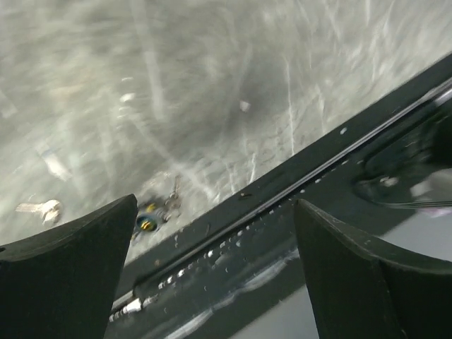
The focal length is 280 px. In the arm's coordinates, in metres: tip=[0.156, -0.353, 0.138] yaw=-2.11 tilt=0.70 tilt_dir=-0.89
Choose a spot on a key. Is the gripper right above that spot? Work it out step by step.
Key: pixel (49, 210)
Where the gripper would land: (183, 160)
Error right in the picture ≈ -0.121 m
Error up in the picture ≈ -0.041 m
Picture right, in the arm's axes = (cos(yaw), sin(yaw)) = (cos(-2.11), sin(-2.11)) = (-0.513, -0.858)
Picture up, in the arm's axes = (-sin(yaw), cos(yaw)) = (0.858, -0.513)
Move = error right * picture right + error up * picture up = -0.121 * (-0.513, -0.858) + (-0.041) * (0.858, -0.513) = (0.027, 0.125) m
Goal = tip + move = (0.156, -0.353) + (0.027, 0.125) = (0.183, -0.228) m
Distance to move = sqrt(0.027^2 + 0.125^2) = 0.128 m
Lined up (within 0.02 m)? 0.128 >= 0.02, so no
